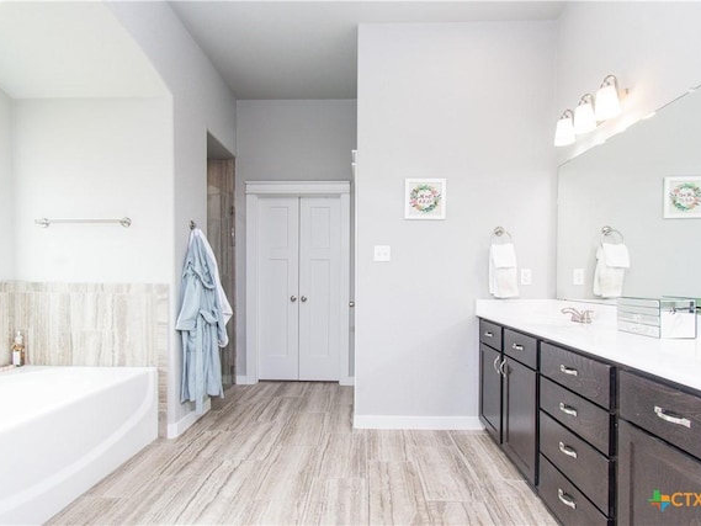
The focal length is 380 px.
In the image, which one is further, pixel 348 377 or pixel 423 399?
pixel 348 377

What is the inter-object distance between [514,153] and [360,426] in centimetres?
220

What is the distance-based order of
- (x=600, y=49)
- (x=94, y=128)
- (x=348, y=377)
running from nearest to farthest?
(x=600, y=49) < (x=94, y=128) < (x=348, y=377)

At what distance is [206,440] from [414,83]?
9.19 ft

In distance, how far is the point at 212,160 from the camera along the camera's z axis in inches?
152

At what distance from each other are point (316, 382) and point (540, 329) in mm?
2573

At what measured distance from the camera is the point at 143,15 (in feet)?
7.30

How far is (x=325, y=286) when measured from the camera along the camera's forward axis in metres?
3.88

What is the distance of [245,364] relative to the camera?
3855 millimetres

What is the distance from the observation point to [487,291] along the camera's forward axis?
2.65 m

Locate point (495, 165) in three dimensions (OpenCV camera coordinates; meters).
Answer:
(1.02, -0.68, 2.65)

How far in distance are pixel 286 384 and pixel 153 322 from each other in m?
1.65

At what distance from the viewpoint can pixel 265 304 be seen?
154 inches

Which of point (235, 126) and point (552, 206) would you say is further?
point (235, 126)

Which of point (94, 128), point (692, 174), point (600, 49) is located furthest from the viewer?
point (94, 128)

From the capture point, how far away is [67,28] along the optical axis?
2085 mm

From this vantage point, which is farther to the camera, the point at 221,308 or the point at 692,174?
the point at 221,308

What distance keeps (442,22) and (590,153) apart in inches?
53.4

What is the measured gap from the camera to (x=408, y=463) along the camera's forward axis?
2172mm

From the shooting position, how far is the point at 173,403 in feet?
8.35

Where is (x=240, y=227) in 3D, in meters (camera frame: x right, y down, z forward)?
(-1.10, -0.36, 3.88)

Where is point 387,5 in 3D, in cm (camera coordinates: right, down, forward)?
(24, -168, 249)

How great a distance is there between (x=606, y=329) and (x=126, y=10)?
9.94ft
